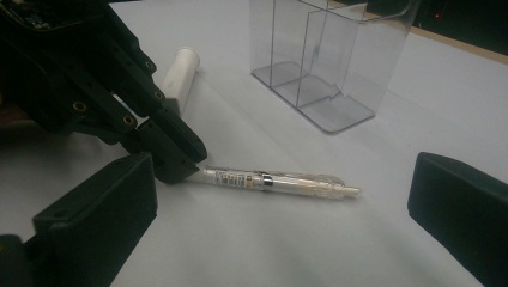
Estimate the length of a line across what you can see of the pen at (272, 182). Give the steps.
True size ≈ 1.2 cm
Endpoints: (272, 191), (274, 172)
Size in the image = √((274 − 272)² + (191 − 172)²) = 19 px
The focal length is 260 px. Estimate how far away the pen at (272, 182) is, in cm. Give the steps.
Distance from the camera = focal length × true size ÷ size in the image = 260 × 1.2 ÷ 19 = 16.4 cm
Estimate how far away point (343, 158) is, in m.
0.187
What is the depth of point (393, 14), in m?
0.160
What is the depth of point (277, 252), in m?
0.134
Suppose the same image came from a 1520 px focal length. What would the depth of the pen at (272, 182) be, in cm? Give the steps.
Distance from the camera = focal length × true size ÷ size in the image = 1520 × 1.2 ÷ 19 = 96.0 cm
